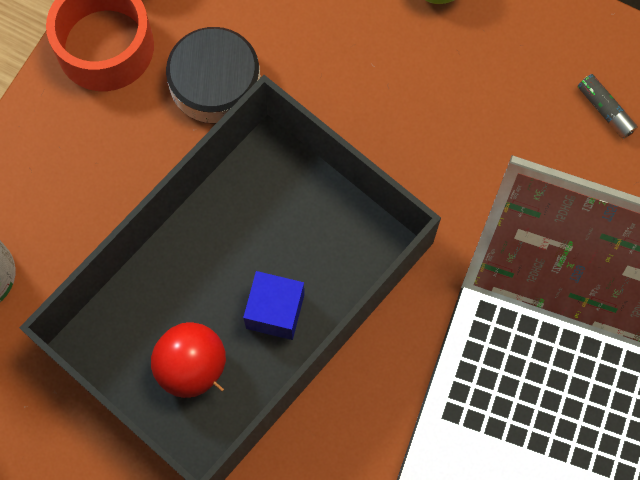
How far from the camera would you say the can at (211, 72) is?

Approximately 1.106 m.

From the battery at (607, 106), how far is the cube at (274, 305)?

Approximately 0.360 m.

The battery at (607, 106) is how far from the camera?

Approximately 1.116 m.

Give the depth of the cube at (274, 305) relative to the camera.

Approximately 1.032 m.

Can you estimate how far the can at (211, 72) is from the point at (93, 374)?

Approximately 0.290 m.

